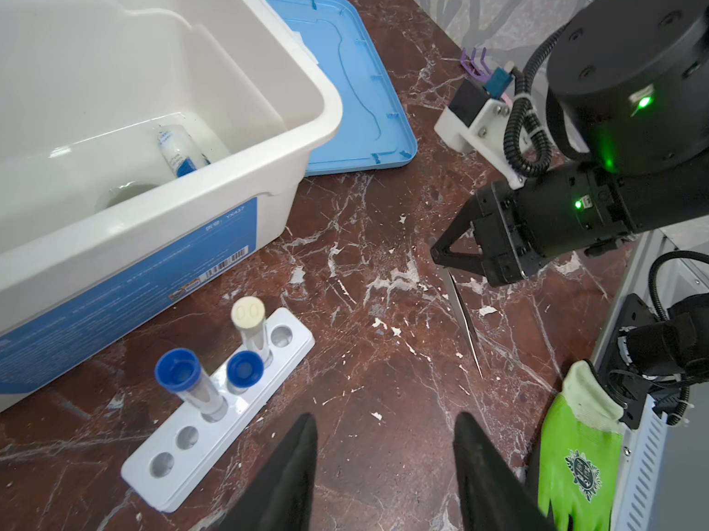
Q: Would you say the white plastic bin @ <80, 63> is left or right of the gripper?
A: I'm going with left.
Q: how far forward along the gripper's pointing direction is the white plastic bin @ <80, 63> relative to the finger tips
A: It's 0.249 metres.
